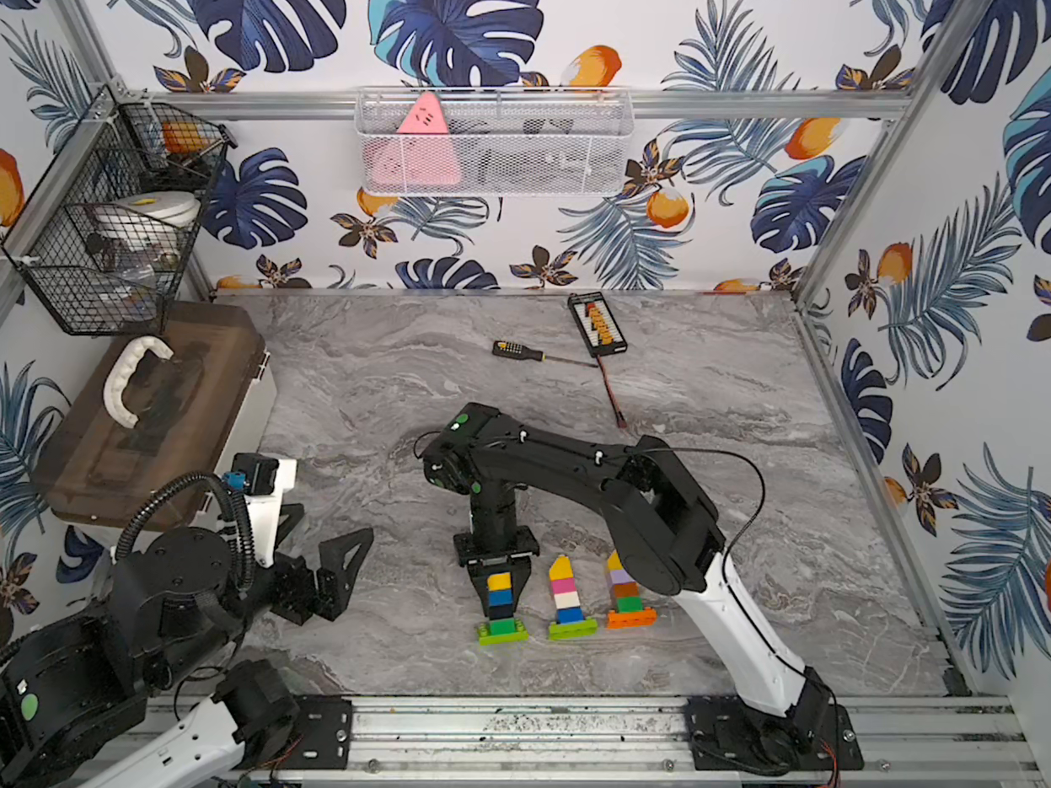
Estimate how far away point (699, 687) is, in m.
0.801
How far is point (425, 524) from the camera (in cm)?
93.6
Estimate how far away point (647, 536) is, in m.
0.563
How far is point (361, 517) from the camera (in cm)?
94.6
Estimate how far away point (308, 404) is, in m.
1.070
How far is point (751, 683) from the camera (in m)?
0.645
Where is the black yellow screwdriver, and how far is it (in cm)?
(500, 346), 111.7 cm
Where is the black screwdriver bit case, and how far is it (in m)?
(603, 334), 1.148 m
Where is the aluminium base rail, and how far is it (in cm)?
(474, 735), 77.2 cm
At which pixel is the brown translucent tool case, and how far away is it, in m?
(163, 404), 0.841 m
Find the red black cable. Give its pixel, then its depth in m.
(604, 371), 1.111 m
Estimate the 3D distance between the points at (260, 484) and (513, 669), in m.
0.477
